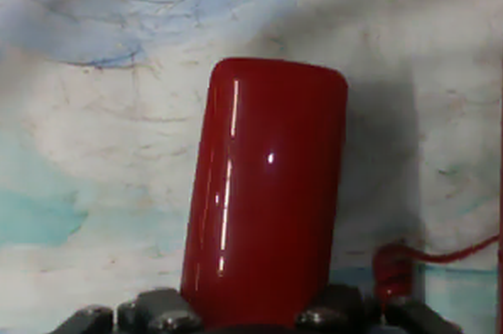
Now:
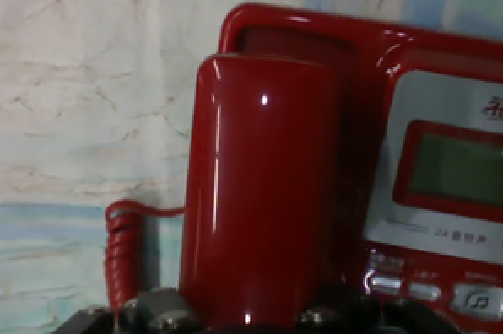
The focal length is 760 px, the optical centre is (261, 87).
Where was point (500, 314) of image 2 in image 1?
out of view
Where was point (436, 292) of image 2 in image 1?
out of view
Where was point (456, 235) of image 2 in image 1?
out of view
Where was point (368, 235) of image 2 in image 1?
out of view
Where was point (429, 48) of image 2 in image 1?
out of view
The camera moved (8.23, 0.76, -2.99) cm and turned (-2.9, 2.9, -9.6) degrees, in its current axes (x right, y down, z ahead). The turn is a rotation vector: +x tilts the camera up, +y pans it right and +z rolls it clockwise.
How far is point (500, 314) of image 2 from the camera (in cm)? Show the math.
Same point in image 1: out of view, so can't triangulate
Estimated depth ≈ 27.9 cm
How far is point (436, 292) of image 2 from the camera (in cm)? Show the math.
Same point in image 1: out of view, so can't triangulate
Estimated depth ≈ 27.8 cm
